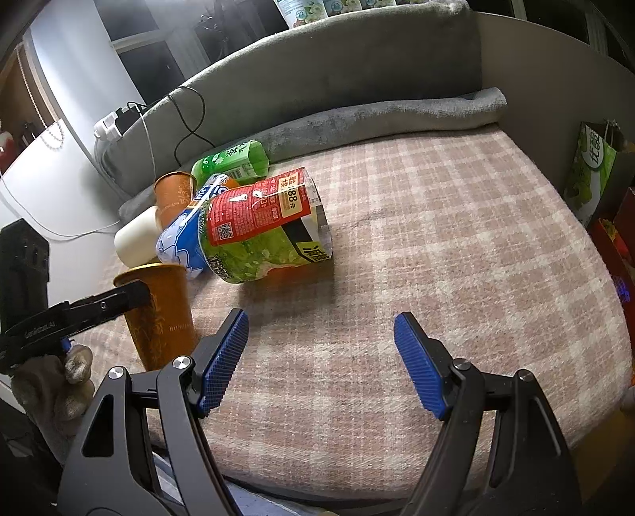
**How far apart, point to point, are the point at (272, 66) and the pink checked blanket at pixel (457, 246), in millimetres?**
349 mm

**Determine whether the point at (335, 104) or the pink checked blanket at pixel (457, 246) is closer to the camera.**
The pink checked blanket at pixel (457, 246)

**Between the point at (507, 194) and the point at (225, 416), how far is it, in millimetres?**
327 mm

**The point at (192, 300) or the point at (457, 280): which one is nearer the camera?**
The point at (457, 280)

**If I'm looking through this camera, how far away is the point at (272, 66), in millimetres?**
288 mm

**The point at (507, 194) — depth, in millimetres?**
188 mm

